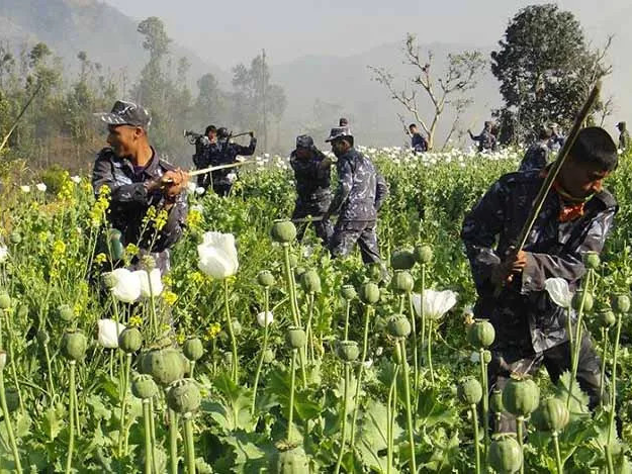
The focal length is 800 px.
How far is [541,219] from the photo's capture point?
9.68ft

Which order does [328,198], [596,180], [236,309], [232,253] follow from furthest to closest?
[328,198]
[236,309]
[596,180]
[232,253]

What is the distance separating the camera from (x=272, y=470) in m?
1.06

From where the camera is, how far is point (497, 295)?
278 centimetres

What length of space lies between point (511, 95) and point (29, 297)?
132ft

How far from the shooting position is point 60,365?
11.7 feet

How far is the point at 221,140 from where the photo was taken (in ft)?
44.0

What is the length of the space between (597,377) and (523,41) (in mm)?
42894

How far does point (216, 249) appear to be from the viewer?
2.09m

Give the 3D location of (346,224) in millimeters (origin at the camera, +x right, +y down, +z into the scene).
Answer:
(268, -107, 7068)

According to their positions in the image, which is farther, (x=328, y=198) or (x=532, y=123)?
(x=532, y=123)

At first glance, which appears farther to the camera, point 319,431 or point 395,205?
point 395,205

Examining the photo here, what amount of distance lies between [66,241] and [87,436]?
3788 mm

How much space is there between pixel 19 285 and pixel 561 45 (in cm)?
4246

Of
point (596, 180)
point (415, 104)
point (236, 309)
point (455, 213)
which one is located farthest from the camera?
point (415, 104)

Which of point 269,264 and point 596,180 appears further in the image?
point 269,264

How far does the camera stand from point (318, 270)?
18.0ft

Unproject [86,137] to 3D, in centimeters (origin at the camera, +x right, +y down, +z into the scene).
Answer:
(-1769, -764, 6208)

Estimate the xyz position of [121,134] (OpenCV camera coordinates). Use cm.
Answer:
(-91, -48, 379)

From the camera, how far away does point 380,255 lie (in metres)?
8.06

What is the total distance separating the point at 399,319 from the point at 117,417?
902mm

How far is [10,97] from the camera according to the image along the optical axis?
61568mm

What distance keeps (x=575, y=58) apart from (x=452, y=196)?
33.3 meters
